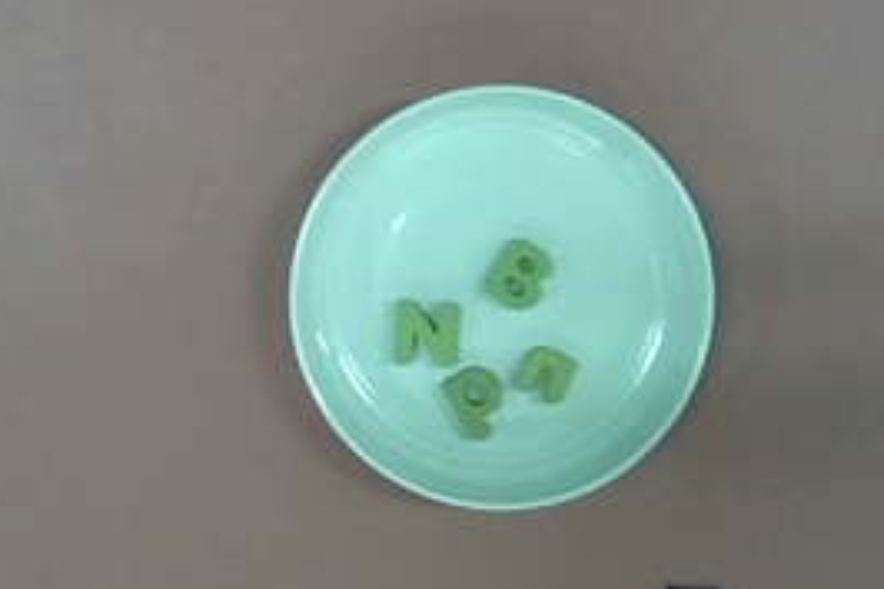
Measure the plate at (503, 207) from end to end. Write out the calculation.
Physical span: about 20.0 cm
Endpoints: (290, 297), (712, 297)
Span in pixels = 712 - 290 = 422 px
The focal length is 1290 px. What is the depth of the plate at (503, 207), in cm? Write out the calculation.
Distance = focal length * physical span / span in pixels = 1290 * 20.0 / 422 = 61.1 cm
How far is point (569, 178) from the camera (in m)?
0.628
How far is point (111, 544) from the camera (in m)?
0.629
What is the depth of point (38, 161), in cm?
62.7
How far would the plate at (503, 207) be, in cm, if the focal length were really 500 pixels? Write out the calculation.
Distance = focal length * physical span / span in pixels = 500 * 20.0 / 422 = 23.7 cm
